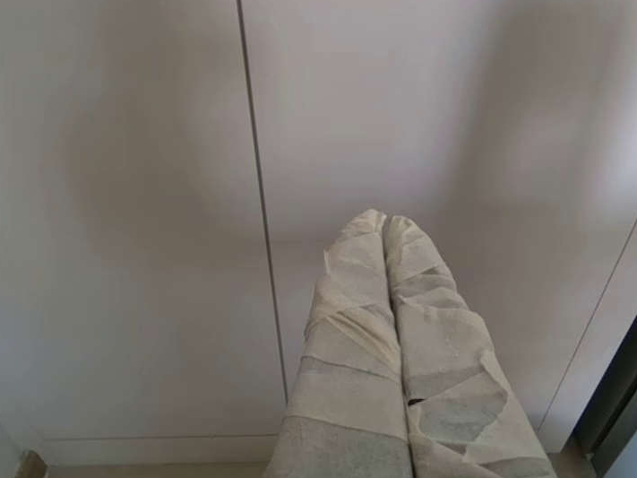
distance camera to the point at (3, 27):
545 millimeters
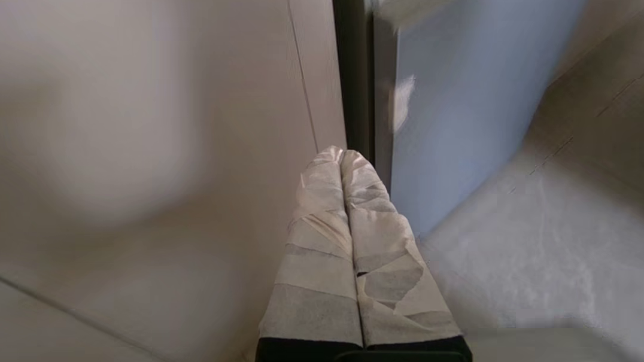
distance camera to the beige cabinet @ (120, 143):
445 millimeters
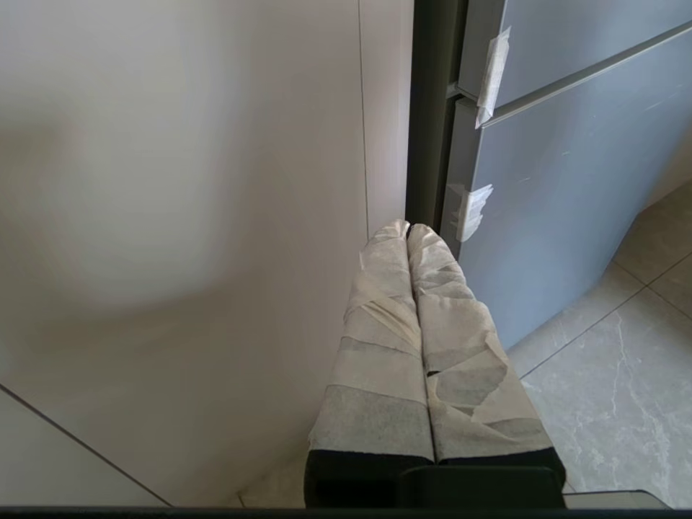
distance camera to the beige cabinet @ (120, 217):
453 millimeters
